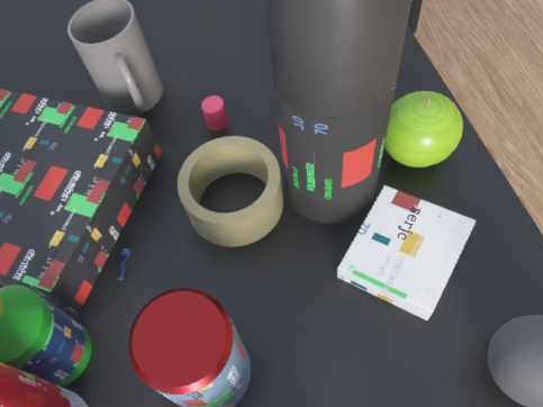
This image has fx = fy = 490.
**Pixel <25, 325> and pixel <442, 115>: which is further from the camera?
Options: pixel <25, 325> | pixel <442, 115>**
pixel <442, 115>

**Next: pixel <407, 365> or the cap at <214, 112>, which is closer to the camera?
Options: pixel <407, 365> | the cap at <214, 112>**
pixel <407, 365>

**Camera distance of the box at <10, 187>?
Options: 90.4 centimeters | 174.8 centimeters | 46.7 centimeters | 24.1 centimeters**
46.7 centimeters

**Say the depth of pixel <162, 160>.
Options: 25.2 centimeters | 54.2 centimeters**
54.2 centimeters

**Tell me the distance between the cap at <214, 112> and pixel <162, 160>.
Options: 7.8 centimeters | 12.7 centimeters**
7.8 centimeters

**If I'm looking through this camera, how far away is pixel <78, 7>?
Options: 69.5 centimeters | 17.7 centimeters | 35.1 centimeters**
69.5 centimeters

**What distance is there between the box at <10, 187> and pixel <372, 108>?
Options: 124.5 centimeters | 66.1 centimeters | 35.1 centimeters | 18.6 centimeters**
35.1 centimeters

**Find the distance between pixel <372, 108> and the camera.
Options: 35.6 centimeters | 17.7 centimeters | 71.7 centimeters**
35.6 centimeters

